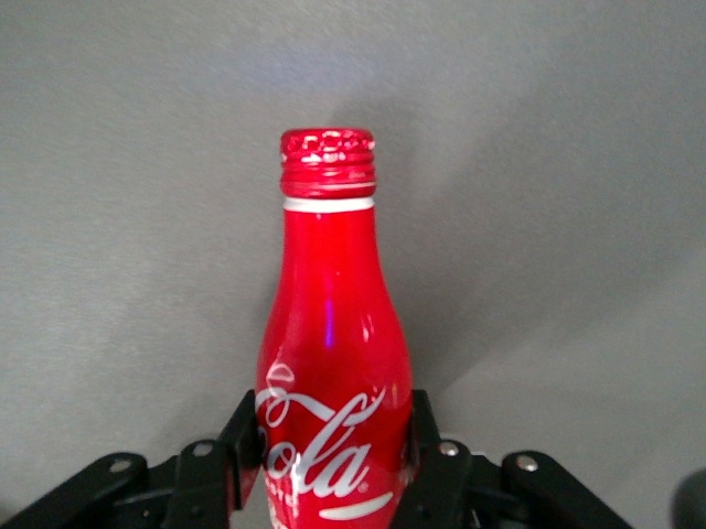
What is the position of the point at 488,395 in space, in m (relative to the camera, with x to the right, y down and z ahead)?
(0.054, 0.054, 0.175)

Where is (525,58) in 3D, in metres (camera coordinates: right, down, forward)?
(0.058, -0.072, 0.146)

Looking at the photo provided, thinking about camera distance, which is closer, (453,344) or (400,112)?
(400,112)

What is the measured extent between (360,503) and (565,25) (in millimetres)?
166

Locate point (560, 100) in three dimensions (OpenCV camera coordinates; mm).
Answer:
(72, -59, 150)

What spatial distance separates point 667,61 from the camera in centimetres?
15.0

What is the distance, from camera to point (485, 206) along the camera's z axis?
0.515 ft

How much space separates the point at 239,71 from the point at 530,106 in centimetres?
10.1

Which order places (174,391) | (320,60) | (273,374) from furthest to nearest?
(174,391), (320,60), (273,374)

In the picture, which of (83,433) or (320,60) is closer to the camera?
(320,60)

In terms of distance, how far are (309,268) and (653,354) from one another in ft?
0.51

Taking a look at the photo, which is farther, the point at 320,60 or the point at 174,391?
the point at 174,391

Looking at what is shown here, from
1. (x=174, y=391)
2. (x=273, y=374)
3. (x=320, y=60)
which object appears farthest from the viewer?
(x=174, y=391)

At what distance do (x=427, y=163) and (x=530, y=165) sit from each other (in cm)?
3.8

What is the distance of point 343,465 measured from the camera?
11.2cm

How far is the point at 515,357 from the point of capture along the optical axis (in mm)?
172

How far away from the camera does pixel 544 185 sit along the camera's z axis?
0.16 meters

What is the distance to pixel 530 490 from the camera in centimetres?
9.0

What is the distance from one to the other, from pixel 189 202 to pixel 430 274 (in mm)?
91

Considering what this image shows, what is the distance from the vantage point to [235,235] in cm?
15.2

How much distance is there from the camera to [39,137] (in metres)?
0.14

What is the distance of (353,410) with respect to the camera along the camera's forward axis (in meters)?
0.11

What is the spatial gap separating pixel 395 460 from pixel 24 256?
14.4 centimetres
